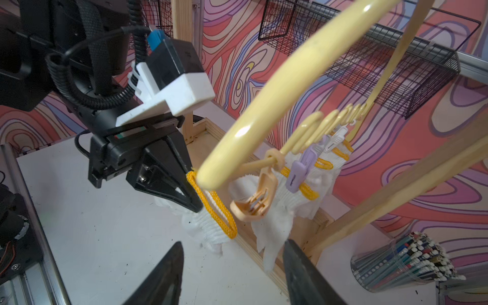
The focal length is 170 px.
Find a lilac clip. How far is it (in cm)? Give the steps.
Location: (300, 168)
Endpoints: (293, 162), (309, 172)
Size in the image = √((309 - 293)² + (172 - 162)²) = 19 px
Real size ≈ 2.1 cm
Depth = focal length × real size / size in the image = 170 × 2.1 / 19 = 18.8 cm
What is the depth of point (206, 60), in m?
0.84
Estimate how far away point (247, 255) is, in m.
0.46
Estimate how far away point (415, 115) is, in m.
0.44
